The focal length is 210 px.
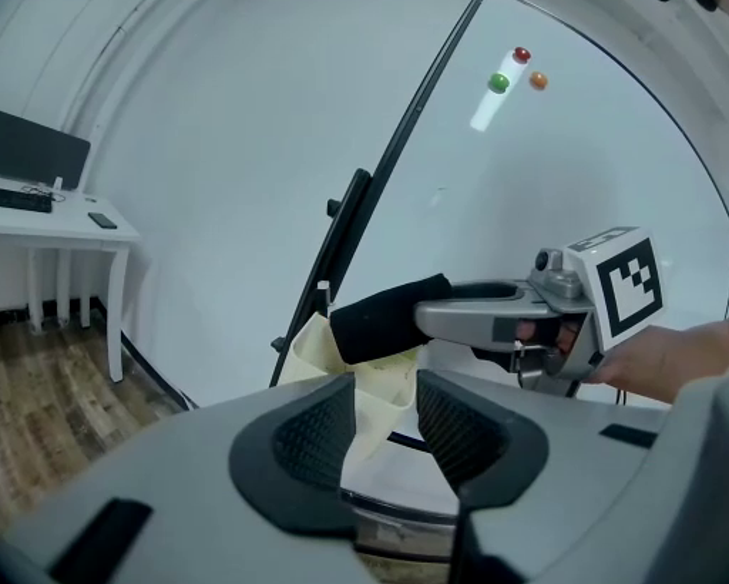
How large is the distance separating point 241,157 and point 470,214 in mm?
351

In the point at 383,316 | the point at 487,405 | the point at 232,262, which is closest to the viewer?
the point at 487,405

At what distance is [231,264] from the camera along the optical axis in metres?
0.303

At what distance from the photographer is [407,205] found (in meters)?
0.253

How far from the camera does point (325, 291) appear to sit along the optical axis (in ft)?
0.763

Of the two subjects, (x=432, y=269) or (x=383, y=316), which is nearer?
(x=383, y=316)

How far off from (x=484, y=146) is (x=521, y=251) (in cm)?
15.2

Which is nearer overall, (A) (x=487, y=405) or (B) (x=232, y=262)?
(A) (x=487, y=405)

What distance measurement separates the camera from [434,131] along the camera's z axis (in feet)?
0.760

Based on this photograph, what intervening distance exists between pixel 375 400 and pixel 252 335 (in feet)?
0.726

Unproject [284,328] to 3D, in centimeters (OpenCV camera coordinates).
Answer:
(-11.5, 5.3, 30.2)

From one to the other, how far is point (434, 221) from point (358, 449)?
274 mm

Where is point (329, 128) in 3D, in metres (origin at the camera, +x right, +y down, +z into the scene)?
(-0.053, -0.226, 0.252)

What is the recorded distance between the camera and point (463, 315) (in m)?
0.143

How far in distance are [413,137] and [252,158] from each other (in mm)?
240

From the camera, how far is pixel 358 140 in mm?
248

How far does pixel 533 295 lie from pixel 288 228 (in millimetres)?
290

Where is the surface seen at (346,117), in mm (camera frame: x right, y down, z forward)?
(-30, -242, 246)

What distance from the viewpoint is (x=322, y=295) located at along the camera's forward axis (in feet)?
0.759

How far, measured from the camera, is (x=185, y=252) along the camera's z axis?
317 millimetres

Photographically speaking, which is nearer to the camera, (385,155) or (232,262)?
(385,155)

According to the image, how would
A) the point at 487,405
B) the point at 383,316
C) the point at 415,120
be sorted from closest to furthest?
the point at 487,405
the point at 383,316
the point at 415,120

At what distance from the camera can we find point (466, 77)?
0.207 meters
